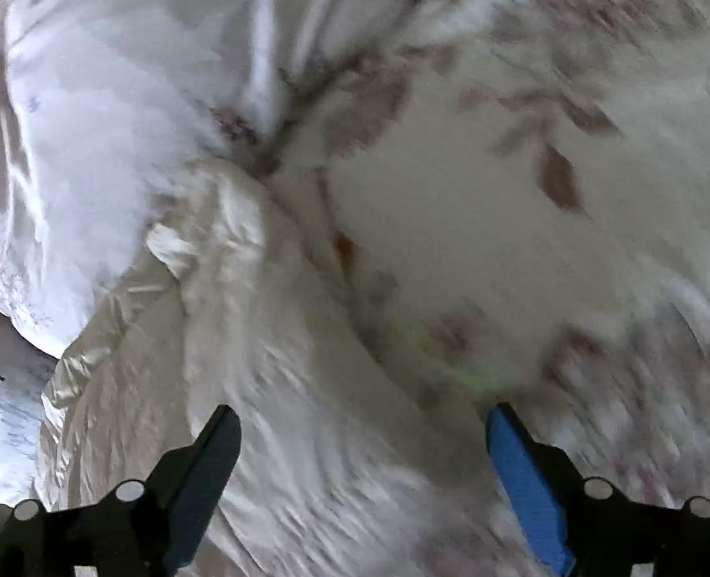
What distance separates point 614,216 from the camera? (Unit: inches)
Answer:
I'd estimate 5.2 in.
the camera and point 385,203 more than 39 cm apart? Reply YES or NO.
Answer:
NO
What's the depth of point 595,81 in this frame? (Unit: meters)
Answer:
That's 0.159 m.
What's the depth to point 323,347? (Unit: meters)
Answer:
Estimated at 0.154 m.
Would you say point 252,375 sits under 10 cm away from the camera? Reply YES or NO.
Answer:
NO
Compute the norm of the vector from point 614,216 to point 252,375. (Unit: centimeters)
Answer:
Looks like 16.2 cm.
